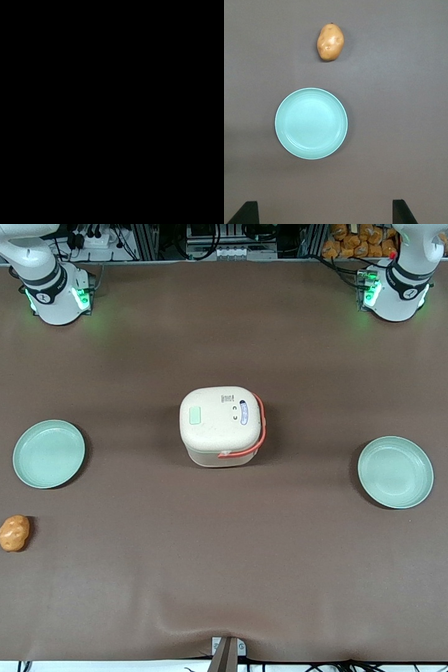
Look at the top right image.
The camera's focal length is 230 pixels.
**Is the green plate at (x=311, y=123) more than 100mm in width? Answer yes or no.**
Yes

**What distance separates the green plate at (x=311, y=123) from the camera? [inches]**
I'd say 25.1in.

